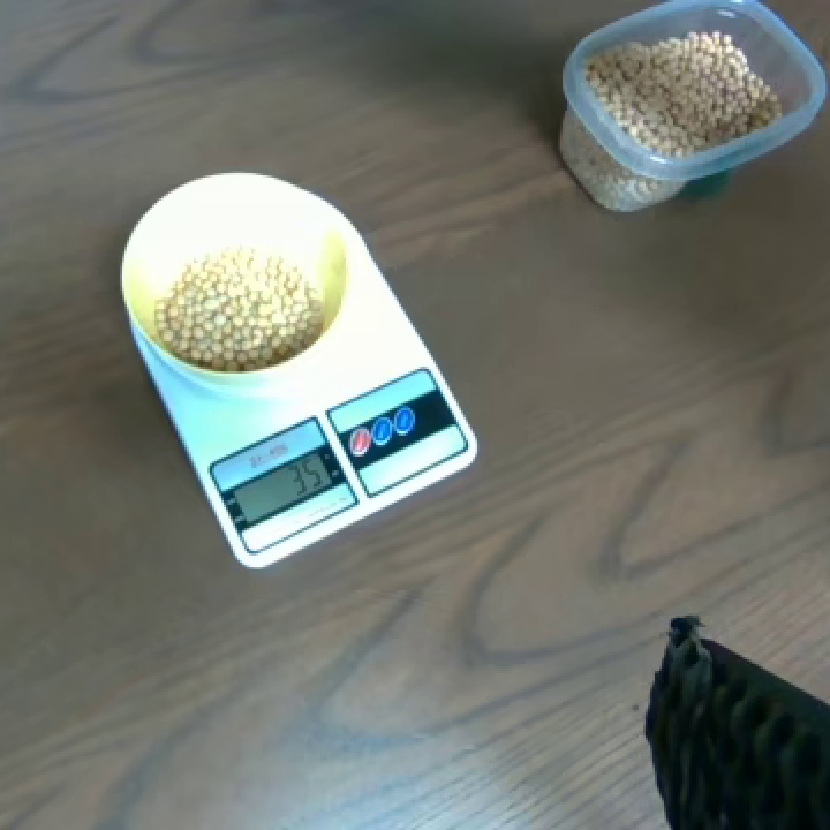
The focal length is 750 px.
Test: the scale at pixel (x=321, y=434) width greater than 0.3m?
nope
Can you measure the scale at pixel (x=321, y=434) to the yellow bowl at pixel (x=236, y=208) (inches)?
Around 5.3in, point to point.
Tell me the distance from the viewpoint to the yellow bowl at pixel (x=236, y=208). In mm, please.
Roughly 416mm.
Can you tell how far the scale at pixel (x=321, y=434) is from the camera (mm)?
About 424mm.
